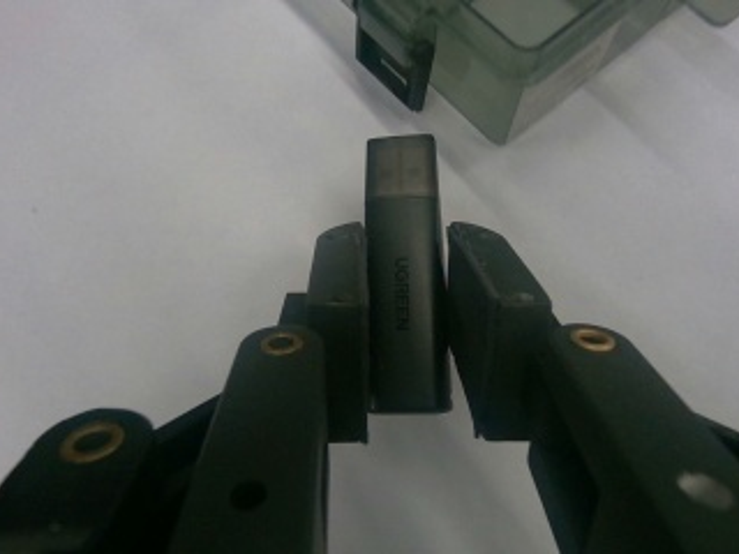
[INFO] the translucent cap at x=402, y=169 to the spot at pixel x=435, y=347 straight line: 0.039 metres.
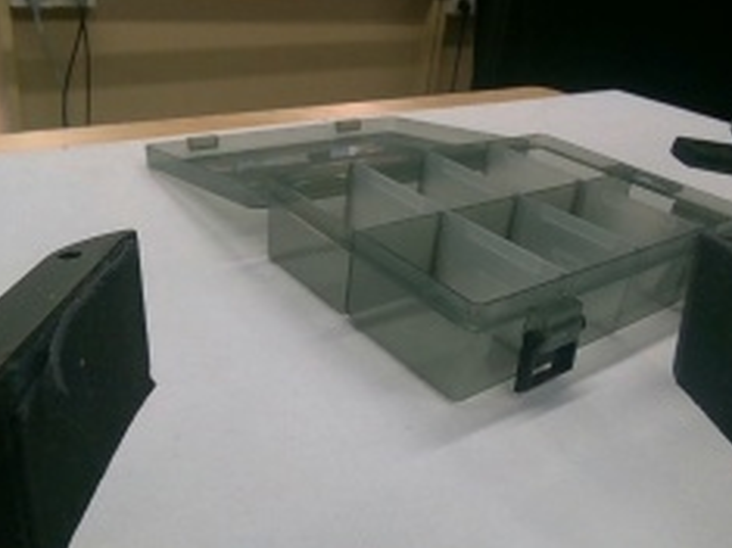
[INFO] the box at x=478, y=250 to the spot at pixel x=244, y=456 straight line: 0.126 metres.
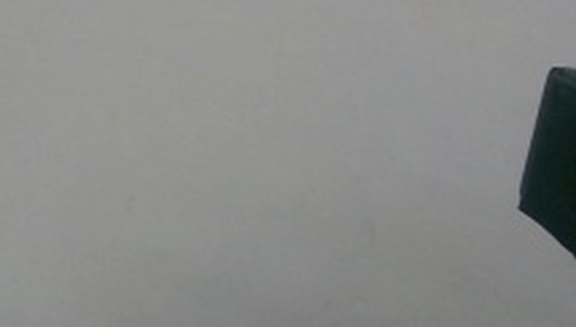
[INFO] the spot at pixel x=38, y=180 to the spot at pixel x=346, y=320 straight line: 0.102 metres.
